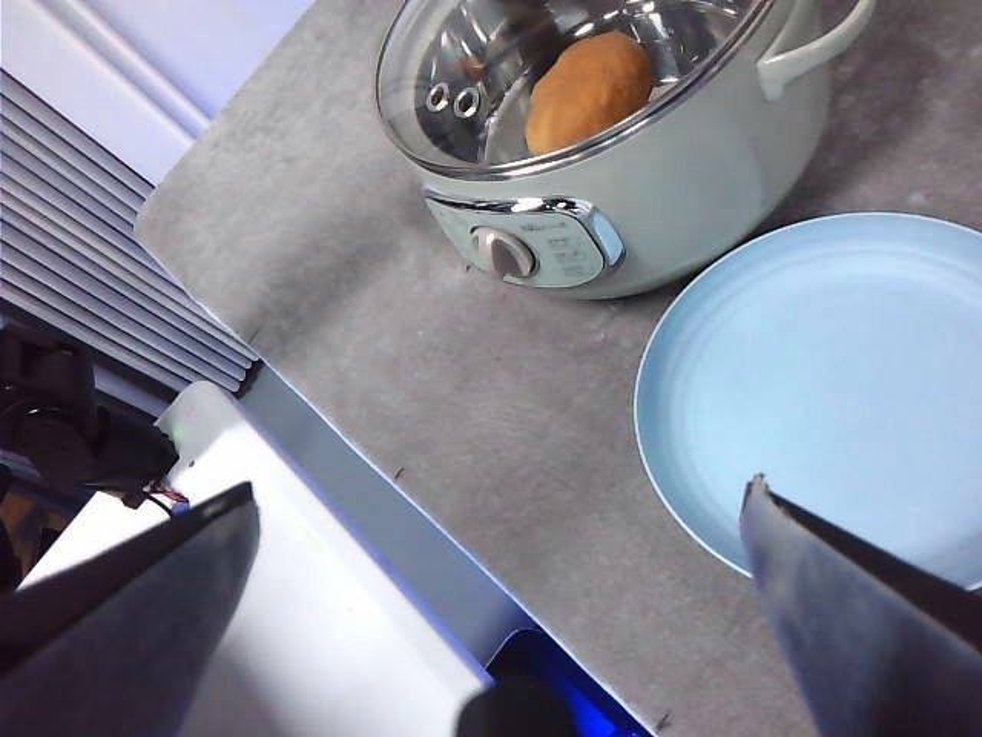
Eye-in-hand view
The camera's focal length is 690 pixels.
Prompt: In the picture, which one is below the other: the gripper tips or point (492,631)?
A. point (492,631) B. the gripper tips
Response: A

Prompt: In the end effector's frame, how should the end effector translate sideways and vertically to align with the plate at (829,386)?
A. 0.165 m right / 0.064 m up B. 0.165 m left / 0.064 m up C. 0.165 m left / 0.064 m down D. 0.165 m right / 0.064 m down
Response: D

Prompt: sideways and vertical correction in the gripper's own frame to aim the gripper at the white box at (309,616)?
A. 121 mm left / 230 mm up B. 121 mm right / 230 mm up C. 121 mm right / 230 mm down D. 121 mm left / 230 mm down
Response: D

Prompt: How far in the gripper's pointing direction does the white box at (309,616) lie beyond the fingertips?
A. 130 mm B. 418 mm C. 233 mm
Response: C

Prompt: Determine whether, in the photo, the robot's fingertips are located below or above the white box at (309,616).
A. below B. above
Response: B

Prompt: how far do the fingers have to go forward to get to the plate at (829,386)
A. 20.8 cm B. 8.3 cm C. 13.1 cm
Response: A

